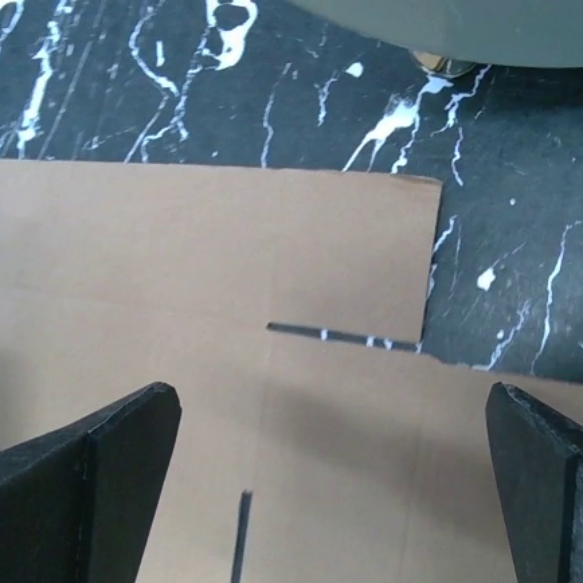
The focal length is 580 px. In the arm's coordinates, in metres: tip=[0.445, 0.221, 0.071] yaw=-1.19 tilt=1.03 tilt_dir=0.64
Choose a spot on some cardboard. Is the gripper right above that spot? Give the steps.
Cardboard: pixel (58, 282)
Where the gripper would land: (392, 395)
Error right in the image ≈ -0.152 m
Error up in the image ≈ 0.049 m
Image right, in the arm's axes = (cos(yaw), sin(yaw)) = (cos(-1.19), sin(-1.19)) = (0.372, -0.928)
Image up, in the arm's axes = (-sin(yaw), cos(yaw)) = (0.928, 0.372)
Move = error right × image right + error up × image up = -0.152 × (0.372, -0.928) + 0.049 × (0.928, 0.372) = (-0.011, 0.159) m
Target = tip + move = (0.445, 0.221) + (-0.011, 0.159) = (0.434, 0.380) m
Distance to move = √((-0.011)² + 0.159²) = 0.159 m
Lined up (within 0.02 m)? 0.159 ≥ 0.02, so no
